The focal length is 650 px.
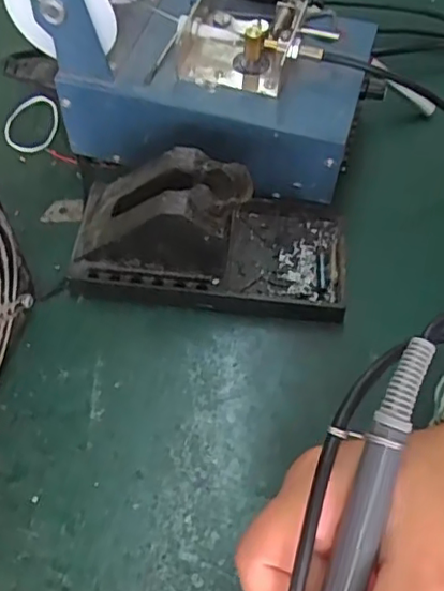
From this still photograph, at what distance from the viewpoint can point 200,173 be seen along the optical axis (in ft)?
1.135

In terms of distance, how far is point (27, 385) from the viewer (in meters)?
0.353

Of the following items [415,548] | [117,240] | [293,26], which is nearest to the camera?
[415,548]

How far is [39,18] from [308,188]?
185 millimetres

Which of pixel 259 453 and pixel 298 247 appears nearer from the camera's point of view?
pixel 259 453

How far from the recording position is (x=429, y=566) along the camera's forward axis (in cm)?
21.3

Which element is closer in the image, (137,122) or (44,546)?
(44,546)

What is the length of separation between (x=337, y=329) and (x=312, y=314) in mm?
19

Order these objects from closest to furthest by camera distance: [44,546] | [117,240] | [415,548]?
[415,548]
[44,546]
[117,240]

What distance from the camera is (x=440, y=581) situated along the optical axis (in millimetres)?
211

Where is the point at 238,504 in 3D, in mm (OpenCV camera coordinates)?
(8, 102, 323)

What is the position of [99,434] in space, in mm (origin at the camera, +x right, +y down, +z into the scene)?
(-64, 72, 340)

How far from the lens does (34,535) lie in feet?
1.026

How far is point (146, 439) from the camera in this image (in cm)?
34.0

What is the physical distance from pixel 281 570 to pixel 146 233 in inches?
7.34

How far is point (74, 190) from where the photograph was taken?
1.410ft

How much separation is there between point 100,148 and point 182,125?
69mm

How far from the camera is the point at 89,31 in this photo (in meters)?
0.356

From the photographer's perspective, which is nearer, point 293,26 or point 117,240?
point 117,240

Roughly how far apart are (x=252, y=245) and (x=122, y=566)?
0.194 meters

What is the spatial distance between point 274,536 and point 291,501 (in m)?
0.013

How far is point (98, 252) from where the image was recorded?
36.3cm

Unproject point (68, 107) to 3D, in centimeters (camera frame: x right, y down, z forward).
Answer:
(-9.7, -11.8, 40.1)
